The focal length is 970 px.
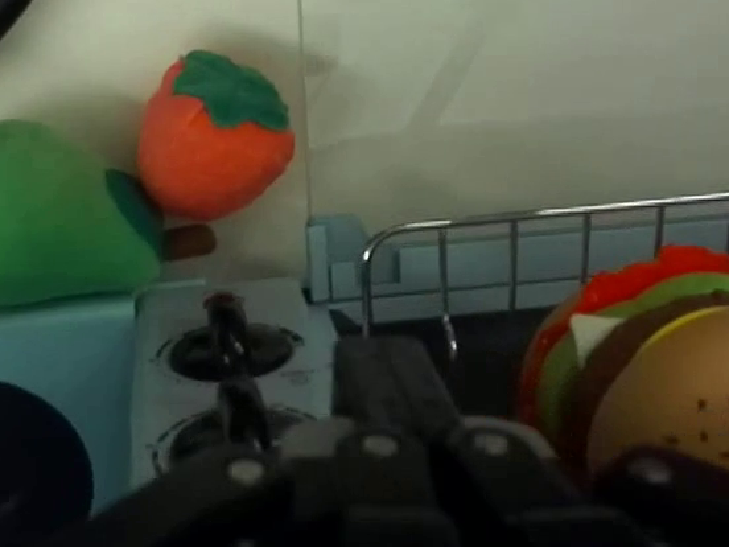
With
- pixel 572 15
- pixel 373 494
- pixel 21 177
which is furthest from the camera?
pixel 572 15

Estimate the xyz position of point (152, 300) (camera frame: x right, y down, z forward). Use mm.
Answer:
(-72, 9, 324)

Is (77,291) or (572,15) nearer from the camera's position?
(77,291)

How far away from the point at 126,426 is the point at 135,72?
5.00 inches

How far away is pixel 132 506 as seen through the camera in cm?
11.1

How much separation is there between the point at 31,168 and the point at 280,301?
0.303 feet

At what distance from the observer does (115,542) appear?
0.103 meters

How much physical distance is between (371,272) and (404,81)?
0.244 feet

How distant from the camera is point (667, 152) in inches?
15.21

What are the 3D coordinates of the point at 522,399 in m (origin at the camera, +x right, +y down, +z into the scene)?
(0.044, 0.036, 0.290)

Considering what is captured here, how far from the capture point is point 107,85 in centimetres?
33.7

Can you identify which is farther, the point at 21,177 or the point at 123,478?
the point at 123,478

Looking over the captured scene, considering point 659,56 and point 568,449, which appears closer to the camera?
point 568,449

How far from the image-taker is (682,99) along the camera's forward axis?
0.379 meters

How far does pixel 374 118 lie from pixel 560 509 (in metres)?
0.261

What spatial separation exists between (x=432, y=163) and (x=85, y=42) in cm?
13.4

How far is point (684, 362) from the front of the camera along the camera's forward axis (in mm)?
248

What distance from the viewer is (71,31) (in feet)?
1.077

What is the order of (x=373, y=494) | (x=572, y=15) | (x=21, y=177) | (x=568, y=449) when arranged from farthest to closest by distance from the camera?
(x=572, y=15)
(x=21, y=177)
(x=568, y=449)
(x=373, y=494)

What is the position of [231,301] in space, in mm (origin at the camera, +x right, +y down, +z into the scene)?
(-39, 8, 281)

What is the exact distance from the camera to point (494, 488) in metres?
0.123

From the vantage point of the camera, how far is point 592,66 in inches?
14.50

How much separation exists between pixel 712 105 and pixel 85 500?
0.273m
